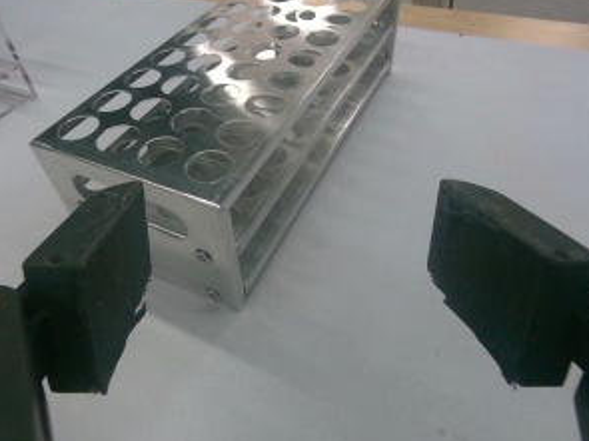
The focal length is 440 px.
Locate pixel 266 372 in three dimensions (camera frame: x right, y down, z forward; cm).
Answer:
(-1.2, 6.6, 18.9)

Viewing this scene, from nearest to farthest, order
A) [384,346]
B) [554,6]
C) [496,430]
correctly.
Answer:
[496,430] → [384,346] → [554,6]

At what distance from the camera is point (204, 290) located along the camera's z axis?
20.7 cm

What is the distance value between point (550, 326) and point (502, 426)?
0.407ft

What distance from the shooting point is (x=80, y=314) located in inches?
2.63

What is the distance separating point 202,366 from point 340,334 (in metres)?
0.06

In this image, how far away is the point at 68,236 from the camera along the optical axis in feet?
0.24

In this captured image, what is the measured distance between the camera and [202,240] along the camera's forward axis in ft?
0.58

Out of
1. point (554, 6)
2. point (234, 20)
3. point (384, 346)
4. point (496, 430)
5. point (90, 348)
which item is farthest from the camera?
point (554, 6)

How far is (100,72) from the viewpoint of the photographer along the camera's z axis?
371 millimetres

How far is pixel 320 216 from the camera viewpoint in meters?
0.25

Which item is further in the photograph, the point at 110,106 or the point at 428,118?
the point at 428,118

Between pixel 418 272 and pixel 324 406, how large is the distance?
83 millimetres

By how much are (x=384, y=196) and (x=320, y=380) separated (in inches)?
4.63

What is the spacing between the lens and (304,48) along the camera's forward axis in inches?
9.07

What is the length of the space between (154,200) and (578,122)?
11.25 inches

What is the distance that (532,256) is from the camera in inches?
2.89

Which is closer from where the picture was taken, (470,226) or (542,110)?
(470,226)

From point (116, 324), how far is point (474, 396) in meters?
0.16

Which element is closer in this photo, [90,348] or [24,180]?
[90,348]

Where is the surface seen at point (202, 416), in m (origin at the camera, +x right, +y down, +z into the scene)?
(-0.038, 0.080, 0.175)

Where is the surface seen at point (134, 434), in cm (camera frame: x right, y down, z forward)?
(-6.4, 8.6, 17.0)

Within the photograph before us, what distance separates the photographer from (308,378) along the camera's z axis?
0.19m
